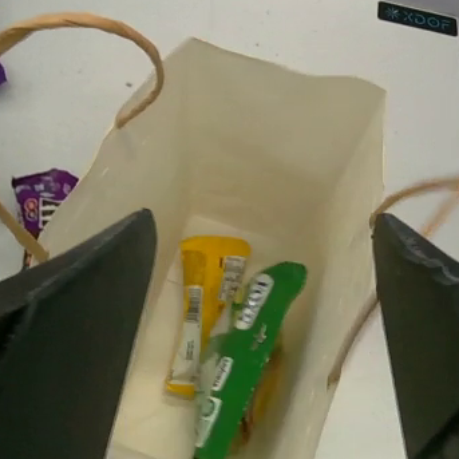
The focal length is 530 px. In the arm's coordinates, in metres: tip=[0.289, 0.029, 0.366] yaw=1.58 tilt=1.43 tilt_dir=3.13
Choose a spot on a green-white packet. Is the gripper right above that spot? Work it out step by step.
Green-white packet: at (244, 360)
Spot straight below the gripper: (223, 378)
Error right in the image ≈ 0.015 m
Error up in the image ≈ 0.013 m
Image right, in the arm's axes = (cos(yaw), sin(yaw)) = (cos(1.58), sin(1.58)) = (-0.009, 1.000)
Image up, in the arm's axes = (-sin(yaw), cos(yaw)) = (-1.000, -0.009)
Move = error right · image right + error up · image up = 0.015 · (-0.009, 1.000) + 0.013 · (-1.000, -0.009) = (-0.013, 0.015) m
Goal = tip + move = (0.289, 0.029) + (-0.013, 0.015) = (0.276, 0.044) m
Length of the move = √((-0.013)² + 0.015²) = 0.01985 m
Lined up (within 0.02 m)? 0.01985 < 0.02, so yes
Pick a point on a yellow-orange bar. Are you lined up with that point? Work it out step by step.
Yellow-orange bar: at (200, 307)
Spot straight below the gripper: (223, 378)
Error right in the image ≈ -0.021 m
Error up in the image ≈ 0.064 m
Image right, in the arm's axes = (cos(yaw), sin(yaw)) = (cos(1.58), sin(1.58)) = (-0.009, 1.000)
Image up, in the arm's axes = (-sin(yaw), cos(yaw)) = (-1.000, -0.009)
Move = error right · image right + error up · image up = -0.021 · (-0.009, 1.000) + 0.064 · (-1.000, -0.009) = (-0.064, -0.022) m
Goal = tip + move = (0.289, 0.029) + (-0.064, -0.022) = (0.225, 0.007) m
Length of the move = √((-0.064)² + (-0.022)²) = 0.068 m
Lined up (within 0.02 m)? 0.068 ≥ 0.02, so no
